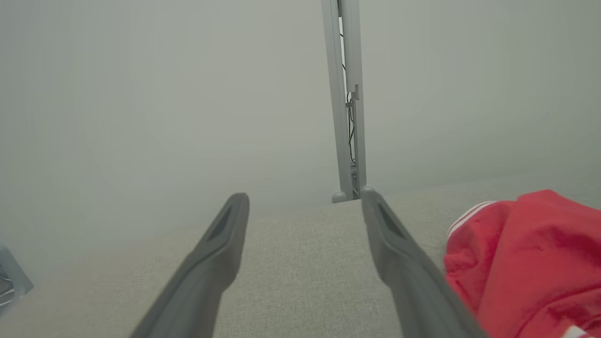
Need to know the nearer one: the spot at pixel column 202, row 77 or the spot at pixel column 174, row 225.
The spot at pixel column 202, row 77
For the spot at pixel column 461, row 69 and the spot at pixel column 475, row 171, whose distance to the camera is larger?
The spot at pixel column 475, row 171
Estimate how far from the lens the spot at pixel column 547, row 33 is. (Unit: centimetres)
Approx. 61.0 cm
